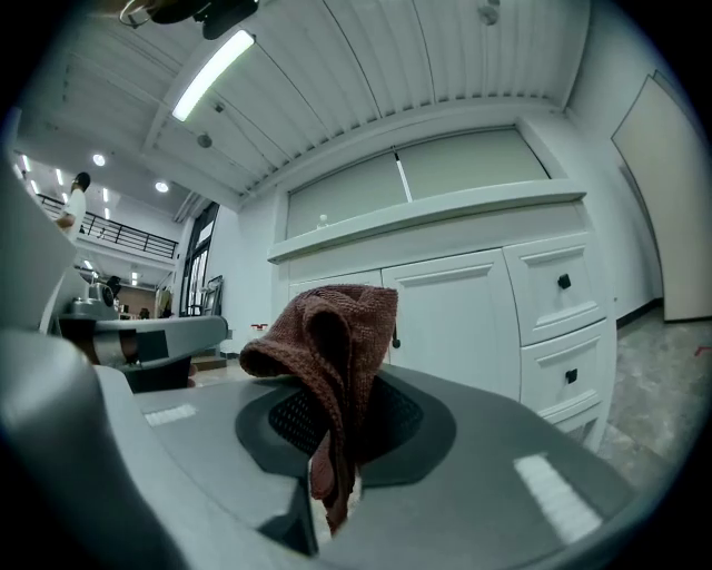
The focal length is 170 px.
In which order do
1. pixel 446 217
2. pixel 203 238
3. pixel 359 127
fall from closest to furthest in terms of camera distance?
pixel 446 217 → pixel 359 127 → pixel 203 238

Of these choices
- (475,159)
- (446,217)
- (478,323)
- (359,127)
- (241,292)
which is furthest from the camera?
(241,292)

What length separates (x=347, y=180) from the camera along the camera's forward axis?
6.758ft

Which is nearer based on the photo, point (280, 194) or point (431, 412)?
point (431, 412)

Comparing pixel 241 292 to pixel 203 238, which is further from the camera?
pixel 203 238

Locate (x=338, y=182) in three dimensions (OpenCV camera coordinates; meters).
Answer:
(-0.233, -1.332, 2.117)

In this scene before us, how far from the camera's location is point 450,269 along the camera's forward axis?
0.352 m

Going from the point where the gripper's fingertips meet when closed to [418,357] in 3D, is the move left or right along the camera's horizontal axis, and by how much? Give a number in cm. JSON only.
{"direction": "right", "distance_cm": 14.8}

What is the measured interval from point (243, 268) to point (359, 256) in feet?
8.685

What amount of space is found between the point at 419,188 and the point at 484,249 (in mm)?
1635

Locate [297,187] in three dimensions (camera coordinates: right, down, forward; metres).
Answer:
(-0.941, -1.481, 2.451)

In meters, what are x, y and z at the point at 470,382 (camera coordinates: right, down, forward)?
(0.249, 0.225, 0.291)

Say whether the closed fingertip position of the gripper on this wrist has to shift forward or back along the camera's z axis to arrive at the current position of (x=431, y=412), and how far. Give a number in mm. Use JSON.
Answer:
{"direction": "back", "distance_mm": 57}

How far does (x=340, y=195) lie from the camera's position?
205.7 centimetres

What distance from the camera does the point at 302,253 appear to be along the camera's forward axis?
0.510 metres

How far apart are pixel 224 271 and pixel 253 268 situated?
3.330 ft

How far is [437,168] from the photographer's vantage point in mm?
1582

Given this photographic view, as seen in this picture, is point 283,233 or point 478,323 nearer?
point 478,323

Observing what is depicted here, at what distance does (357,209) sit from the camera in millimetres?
1909

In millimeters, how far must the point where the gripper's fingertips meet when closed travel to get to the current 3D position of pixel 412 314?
298

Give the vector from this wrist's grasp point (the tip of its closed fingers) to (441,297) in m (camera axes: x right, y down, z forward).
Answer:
(0.199, -0.011, 0.247)

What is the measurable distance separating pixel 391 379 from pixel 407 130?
2514mm

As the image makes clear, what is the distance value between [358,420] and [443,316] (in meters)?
0.325

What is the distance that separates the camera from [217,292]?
99.29 inches

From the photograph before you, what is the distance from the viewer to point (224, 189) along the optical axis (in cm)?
239.4

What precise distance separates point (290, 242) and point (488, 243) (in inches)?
21.49

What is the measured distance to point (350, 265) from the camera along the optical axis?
0.448m
